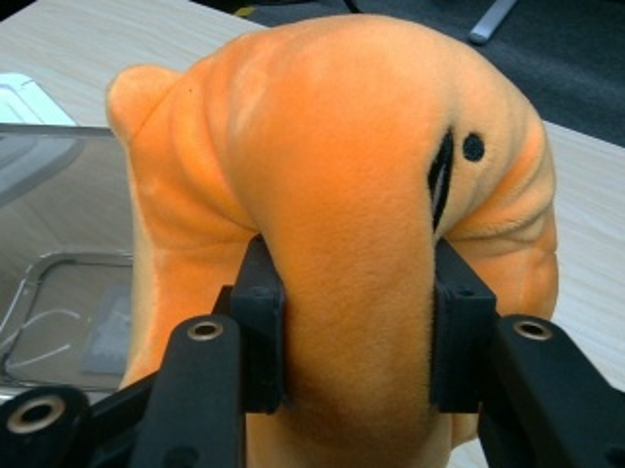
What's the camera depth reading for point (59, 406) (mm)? 54
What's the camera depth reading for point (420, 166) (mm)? 71
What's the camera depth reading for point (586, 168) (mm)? 430
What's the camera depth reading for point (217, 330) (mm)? 69
